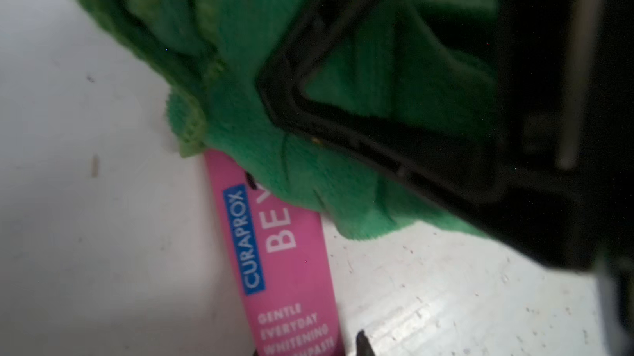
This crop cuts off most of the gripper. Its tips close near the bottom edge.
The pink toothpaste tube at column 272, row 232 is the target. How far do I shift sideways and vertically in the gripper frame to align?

0.5 in left / 1.6 in up.

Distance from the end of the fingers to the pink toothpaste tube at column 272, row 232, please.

Approximately 1.7 in.

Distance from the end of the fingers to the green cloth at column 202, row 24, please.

Approximately 3.9 in.

